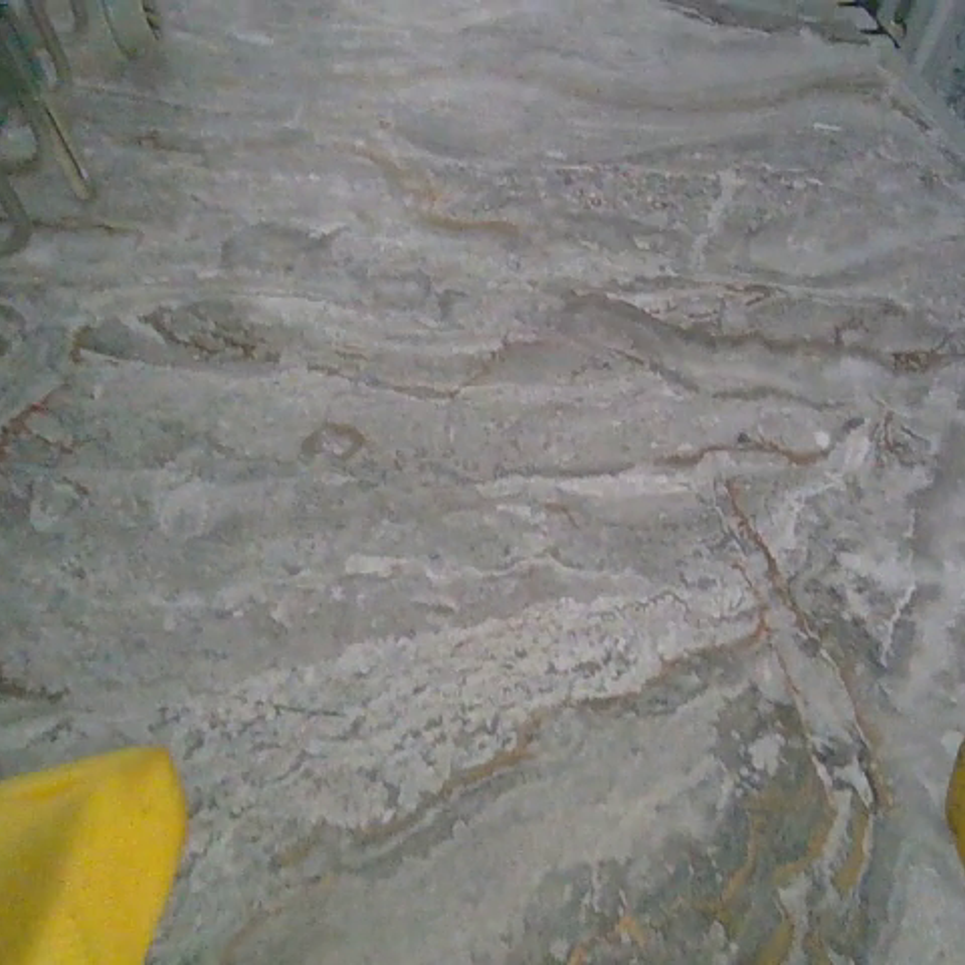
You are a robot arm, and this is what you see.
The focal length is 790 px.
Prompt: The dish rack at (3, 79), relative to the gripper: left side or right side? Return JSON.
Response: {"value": "left"}

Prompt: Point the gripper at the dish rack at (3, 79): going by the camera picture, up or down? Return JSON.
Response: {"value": "up"}

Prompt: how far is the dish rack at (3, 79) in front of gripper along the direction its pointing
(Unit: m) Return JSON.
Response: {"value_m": 0.219}

